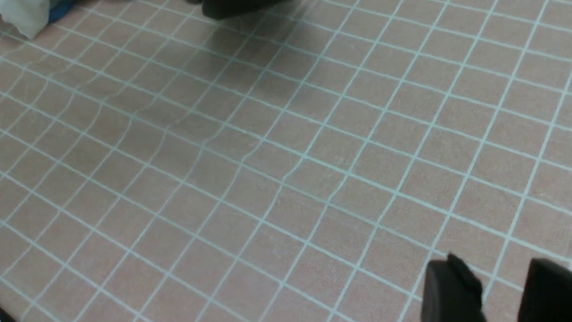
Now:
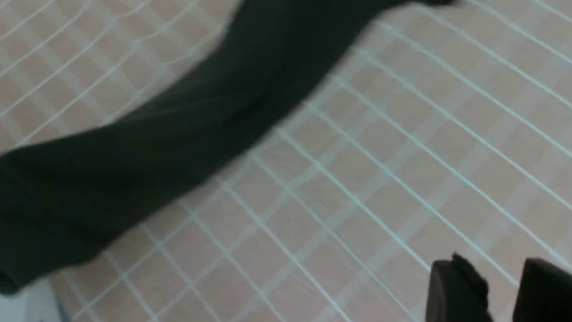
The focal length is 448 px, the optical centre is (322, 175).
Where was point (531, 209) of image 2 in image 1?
[409, 103]
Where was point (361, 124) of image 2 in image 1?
[259, 86]
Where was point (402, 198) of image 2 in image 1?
[305, 128]
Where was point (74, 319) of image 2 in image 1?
[23, 319]
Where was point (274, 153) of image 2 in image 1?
[188, 128]
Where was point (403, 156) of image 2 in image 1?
[298, 98]
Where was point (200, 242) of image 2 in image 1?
[134, 216]
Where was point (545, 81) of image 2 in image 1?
[395, 16]
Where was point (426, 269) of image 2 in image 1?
[338, 172]
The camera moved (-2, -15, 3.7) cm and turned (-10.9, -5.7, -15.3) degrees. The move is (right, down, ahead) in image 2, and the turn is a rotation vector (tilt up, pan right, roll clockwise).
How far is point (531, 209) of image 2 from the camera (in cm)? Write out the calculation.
In image 1: (409, 103)
Lens distortion: small
Corrected for the turn = (409, 103) rotated by (10.9, 5.7, 15.3) degrees = (490, 44)
Shift in y = 44 - 209 = -165 px
Pixels from centre = 44 - 175 = -131 px
Depth = (focal length × move down - pixels from centre × move ahead) / shift = (448 × (-15) - (-131) × 3.7) / (-165) = (-6720 - (-484.7)) / (-165) = -6235.3 / (-165) = 37.8 cm
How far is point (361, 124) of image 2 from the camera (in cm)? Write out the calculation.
In image 1: (259, 86)
Lens distortion: small
Corrected for the turn = (259, 86) rotated by (10.9, 5.7, 15.3) degrees = (340, -14)
Shift in y = -14 - 124 = -138 px
Pixels from centre = -14 - 175 = -189 px
Depth = (focal length × move down - pixels from centre × move ahead) / shift = (448 × (-15) - (-189) × 3.7) / (-138) = (-6720 - (-699.3)) / (-138) = -6020.7 / (-138) = 43.6 cm
